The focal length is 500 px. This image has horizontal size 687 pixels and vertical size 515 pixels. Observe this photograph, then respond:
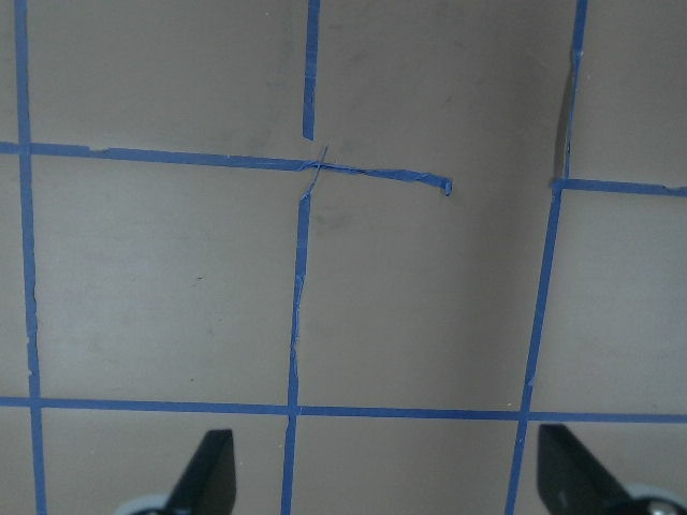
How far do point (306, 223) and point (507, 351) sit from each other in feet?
0.780

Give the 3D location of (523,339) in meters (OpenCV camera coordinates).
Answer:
(0.179, 0.080, 0.499)

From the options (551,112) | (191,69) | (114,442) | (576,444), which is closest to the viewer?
(576,444)

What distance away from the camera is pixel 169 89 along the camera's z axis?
431mm

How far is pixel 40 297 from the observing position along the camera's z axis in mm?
457

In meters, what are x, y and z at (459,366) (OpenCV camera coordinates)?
(0.115, 0.107, 0.500)

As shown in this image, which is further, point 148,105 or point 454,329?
point 454,329

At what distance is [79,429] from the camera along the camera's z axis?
0.484 metres

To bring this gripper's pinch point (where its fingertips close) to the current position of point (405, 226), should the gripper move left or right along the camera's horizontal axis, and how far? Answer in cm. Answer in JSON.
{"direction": "right", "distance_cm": 4.4}

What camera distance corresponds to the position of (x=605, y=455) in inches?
20.90

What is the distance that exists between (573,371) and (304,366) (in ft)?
0.902

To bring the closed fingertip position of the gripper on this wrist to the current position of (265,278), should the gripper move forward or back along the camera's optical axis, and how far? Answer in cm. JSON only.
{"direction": "forward", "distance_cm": 30.8}

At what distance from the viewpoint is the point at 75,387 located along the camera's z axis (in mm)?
476

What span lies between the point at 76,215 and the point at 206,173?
0.401 feet

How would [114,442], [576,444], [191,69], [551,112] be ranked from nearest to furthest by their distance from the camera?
1. [576,444]
2. [191,69]
3. [551,112]
4. [114,442]

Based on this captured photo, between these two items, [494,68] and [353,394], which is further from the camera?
[353,394]

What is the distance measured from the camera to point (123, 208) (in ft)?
1.468

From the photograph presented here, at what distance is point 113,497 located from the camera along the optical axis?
500 millimetres

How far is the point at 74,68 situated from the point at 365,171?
0.264 m

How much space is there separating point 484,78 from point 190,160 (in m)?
0.273

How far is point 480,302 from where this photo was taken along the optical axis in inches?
19.22

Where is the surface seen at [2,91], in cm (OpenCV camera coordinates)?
(-29.2, -14.3, 42.2)

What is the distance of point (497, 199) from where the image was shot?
470mm

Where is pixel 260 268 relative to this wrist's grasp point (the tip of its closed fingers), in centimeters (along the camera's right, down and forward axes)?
(-9.1, -4.9, 30.6)

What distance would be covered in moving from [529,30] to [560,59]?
3.9 centimetres

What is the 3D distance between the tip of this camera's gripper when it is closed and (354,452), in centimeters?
37.6

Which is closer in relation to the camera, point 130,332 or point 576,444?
point 576,444
